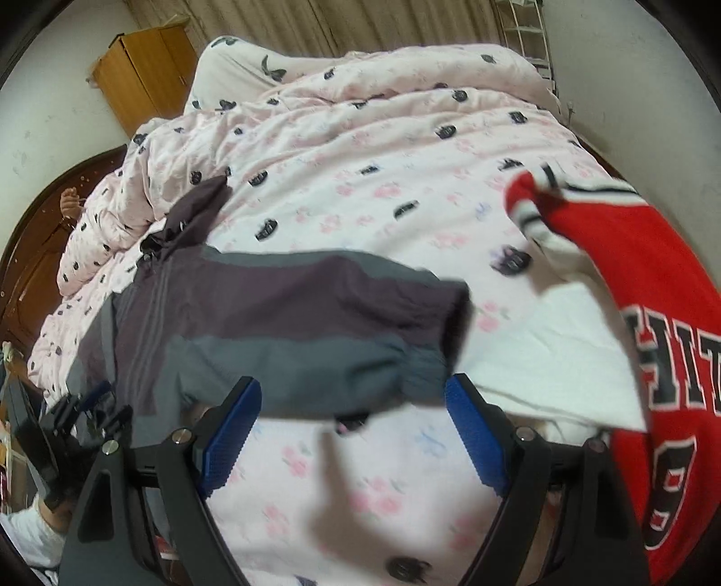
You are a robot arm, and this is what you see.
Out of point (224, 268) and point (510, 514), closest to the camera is point (510, 514).
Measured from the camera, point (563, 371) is 9 centimeters away.
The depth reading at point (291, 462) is 15 centimeters.
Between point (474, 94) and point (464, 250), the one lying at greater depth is point (474, 94).
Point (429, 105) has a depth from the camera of 35 centimeters.
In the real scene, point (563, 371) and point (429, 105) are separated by 43 centimeters, point to point.
